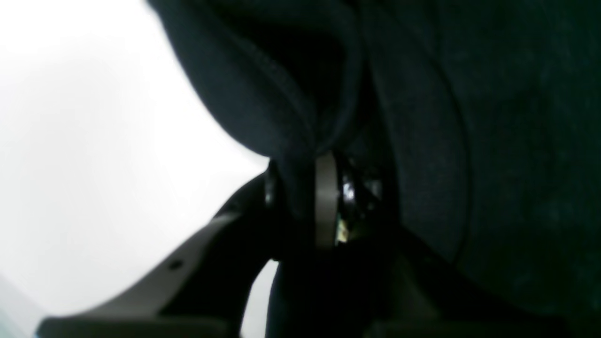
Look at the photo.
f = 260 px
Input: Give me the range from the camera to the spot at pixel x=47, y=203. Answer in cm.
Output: Approximately 19.6 cm.
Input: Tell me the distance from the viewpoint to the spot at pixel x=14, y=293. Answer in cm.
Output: Approximately 28.2 cm.
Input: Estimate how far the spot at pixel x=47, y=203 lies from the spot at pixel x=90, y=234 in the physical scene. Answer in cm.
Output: Approximately 4.2 cm.
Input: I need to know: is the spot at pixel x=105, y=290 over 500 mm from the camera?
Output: No.
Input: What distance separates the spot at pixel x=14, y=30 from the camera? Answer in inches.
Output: Approximately 5.0 in.
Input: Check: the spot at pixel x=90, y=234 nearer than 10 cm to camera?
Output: No.
